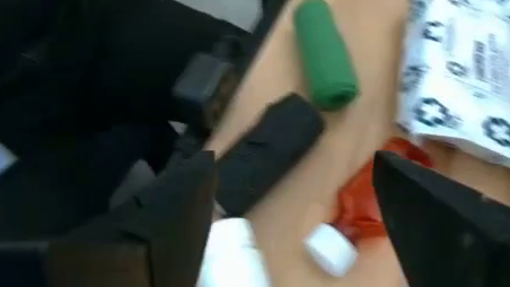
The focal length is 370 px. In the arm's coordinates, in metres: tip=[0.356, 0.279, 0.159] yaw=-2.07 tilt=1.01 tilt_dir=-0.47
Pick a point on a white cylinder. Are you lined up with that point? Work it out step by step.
White cylinder: pixel (235, 261)
Where the gripper would land if lowered vertically: (285, 279)
Error right in the picture ≈ -0.029 m
Error up in the picture ≈ 0.003 m
Picture right, in the arm's axes = (cos(yaw), sin(yaw)) = (cos(-2.07), sin(-2.07)) = (-0.479, -0.878)
Picture up, in the arm's axes = (-sin(yaw), cos(yaw)) = (0.878, -0.479)
Move = error right * picture right + error up * picture up = -0.029 * (-0.479, -0.878) + 0.003 * (0.878, -0.479) = (0.017, 0.024) m
Target = tip + move = (0.356, 0.279) + (0.017, 0.024) = (0.373, 0.303) m
Length of the move = sqrt(0.017^2 + 0.024^2) = 0.029 m
Lined up (within 0.02 m)? 0.029 >= 0.02, so no
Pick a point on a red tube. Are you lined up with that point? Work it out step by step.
Red tube: pixel (360, 205)
Where the gripper would land if lowered vertically: (285, 279)
Error right in the picture ≈ 0.050 m
Error up in the picture ≈ 0.040 m
Picture right, in the arm's axes = (cos(yaw), sin(yaw)) = (cos(-2.07), sin(-2.07)) = (-0.479, -0.878)
Picture up, in the arm's axes = (-sin(yaw), cos(yaw)) = (0.878, -0.479)
Move = error right * picture right + error up * picture up = 0.050 * (-0.479, -0.878) + 0.040 * (0.878, -0.479) = (0.011, -0.063) m
Target = tip + move = (0.356, 0.279) + (0.011, -0.063) = (0.367, 0.216) m
Length of the move = sqrt(0.011^2 + (-0.063)^2) = 0.064 m
Lined up (within 0.02 m)? 0.064 >= 0.02, so no
